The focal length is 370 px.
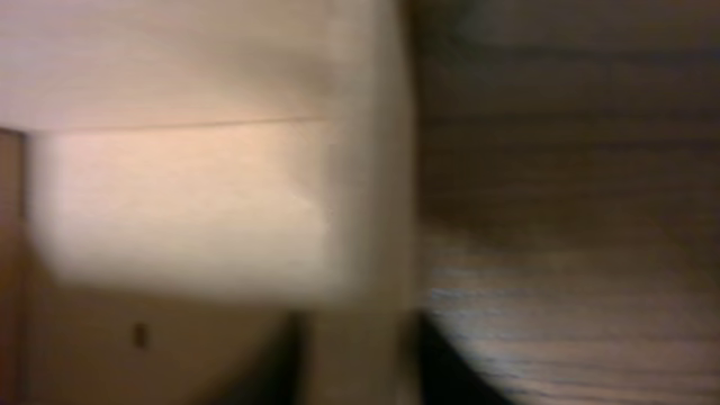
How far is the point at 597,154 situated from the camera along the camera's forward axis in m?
0.129

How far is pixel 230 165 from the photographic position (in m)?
0.156

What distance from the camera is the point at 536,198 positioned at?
133 millimetres

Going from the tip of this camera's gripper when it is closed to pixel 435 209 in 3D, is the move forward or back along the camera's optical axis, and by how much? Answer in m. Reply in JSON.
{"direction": "forward", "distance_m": 0.045}

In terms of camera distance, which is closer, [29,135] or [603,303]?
[603,303]

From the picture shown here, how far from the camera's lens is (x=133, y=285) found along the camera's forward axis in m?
0.166

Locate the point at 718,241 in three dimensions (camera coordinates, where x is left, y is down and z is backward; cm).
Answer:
(-12.1, 1.4, -12.2)

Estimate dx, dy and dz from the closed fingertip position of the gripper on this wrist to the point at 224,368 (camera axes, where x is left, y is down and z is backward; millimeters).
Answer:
(58, 38, -64)

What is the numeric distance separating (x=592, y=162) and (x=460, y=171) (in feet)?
0.150

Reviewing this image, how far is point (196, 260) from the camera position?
159 millimetres

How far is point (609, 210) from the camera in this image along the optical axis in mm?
128

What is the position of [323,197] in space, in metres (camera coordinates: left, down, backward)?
(0.014, -0.001, -0.149)

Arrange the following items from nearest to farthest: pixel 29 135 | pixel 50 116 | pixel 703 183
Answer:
pixel 703 183
pixel 50 116
pixel 29 135

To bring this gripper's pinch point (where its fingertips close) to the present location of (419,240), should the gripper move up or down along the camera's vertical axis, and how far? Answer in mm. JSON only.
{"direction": "up", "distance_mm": 20}

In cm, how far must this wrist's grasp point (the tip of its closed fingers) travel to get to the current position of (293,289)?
6.1

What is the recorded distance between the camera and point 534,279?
13.3cm

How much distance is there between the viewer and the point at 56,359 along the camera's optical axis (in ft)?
0.586

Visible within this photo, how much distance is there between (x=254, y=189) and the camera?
0.505ft

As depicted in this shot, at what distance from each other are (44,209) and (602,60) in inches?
9.85

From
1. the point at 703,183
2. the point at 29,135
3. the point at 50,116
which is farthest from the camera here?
the point at 29,135

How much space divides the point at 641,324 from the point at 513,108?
88mm

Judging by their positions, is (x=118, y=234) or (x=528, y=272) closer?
(x=528, y=272)

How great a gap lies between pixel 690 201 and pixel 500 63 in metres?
0.080

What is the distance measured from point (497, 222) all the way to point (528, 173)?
0.021 m

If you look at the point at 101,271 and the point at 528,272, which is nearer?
the point at 528,272

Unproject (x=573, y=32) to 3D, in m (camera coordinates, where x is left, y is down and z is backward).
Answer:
(-0.078, -0.061, -0.131)
